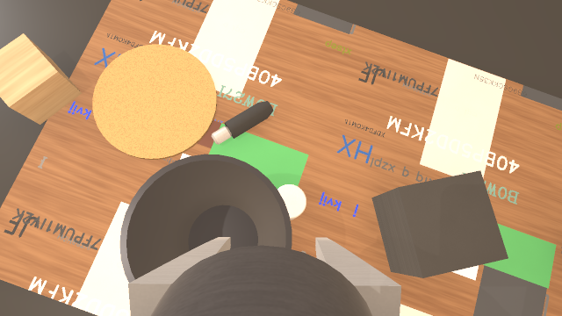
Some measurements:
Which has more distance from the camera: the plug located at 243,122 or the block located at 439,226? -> The plug
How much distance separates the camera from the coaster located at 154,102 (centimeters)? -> 30.2 cm
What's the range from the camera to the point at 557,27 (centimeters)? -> 35.1 cm
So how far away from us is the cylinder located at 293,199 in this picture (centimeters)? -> 26.7 cm
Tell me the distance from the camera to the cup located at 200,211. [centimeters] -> 28.1 cm
